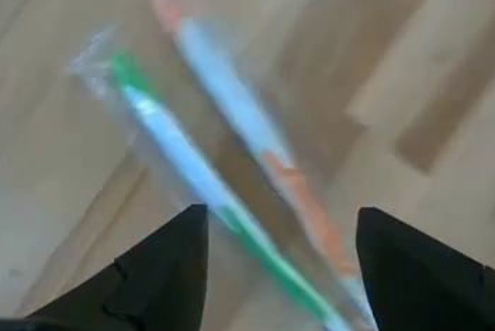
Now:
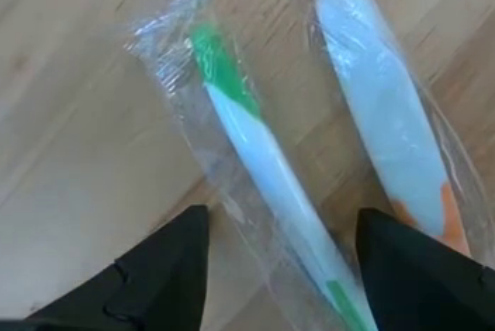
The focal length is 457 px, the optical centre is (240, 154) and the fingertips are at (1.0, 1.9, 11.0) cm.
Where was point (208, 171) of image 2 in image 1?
[134, 147]
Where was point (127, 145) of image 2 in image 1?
[75, 135]
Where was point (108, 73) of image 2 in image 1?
[57, 89]
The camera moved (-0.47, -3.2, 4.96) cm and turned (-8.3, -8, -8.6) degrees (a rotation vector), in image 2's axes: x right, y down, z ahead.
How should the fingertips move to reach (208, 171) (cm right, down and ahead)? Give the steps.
In image 1: (134, 147)
Lens distortion: small
Corrected for the turn = (134, 147) rotated by (8.3, 8, 8.6) degrees = (206, 70)
Disparity in y = 70 - 171 = -101 px
Pixels from centre = 70 - 154 = -84 px
Depth = (focal length × move down - pixels from centre × move ahead) / disparity = (457 × (-3.2) - (-84) × 4.96) / (-101) = (-1462.4 - (-416.64)) / (-101) = -1045.76 / (-101) = 10.4 cm
Right of the camera = (x - centre x) × depth / focal length = (208 - 240) × 10.4 / 457 = -0.7 cm
Down from the camera = (y - centre y) × depth / focal length = (171 - 154) × 10.4 / 457 = 0.4 cm
From the fingertips = (right, down, depth) - fingertips = (-0.7, 0.4, 10.4) - (1.0, 1.9, 11.0) = (-1.7, -1.5, -0.6) cm
Between the fingers? maybe
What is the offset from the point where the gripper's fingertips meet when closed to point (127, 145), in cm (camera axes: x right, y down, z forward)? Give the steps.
In image 1: (75, 135)
Lens distortion: small
Corrected for the turn = (75, 135) rotated by (8.3, 8, 8.6) degrees = (151, 51)
Disparity in y = 51 - 145 = -94 px
Pixels from centre = 51 - 154 = -103 px
Depth = (focal length × move down - pixels from centre × move ahead) / disparity = (457 × (-3.2) - (-103) × 4.96) / (-94) = (-1462.4 - (-510.88)) / (-94) = -951.52 / (-94) = 10.1 cm
Right of the camera = (x - centre x) × depth / focal length = (127 - 240) × 10.1 / 457 = -2.5 cm
Down from the camera = (y - centre y) × depth / focal length = (145 - 154) × 10.1 / 457 = -0.2 cm
From the fingertips = (right, down, depth) - fingertips = (-2.5, -0.2, 10.1) - (1.0, 1.9, 11.0) = (-3.5, -2.1, -0.9) cm
Between the fingers? no
